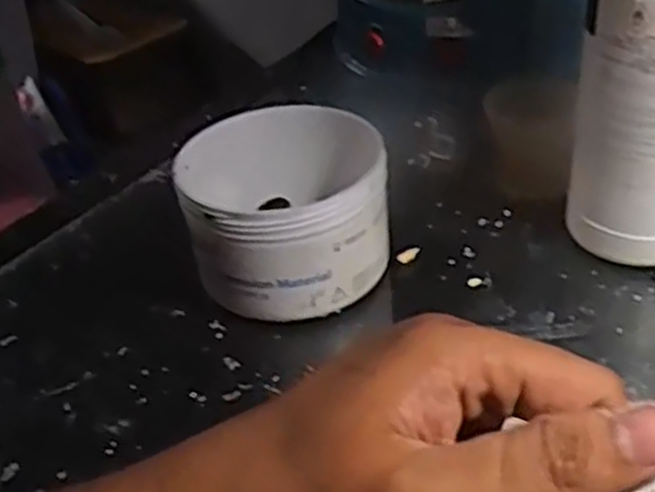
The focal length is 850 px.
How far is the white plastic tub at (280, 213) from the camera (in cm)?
38.8
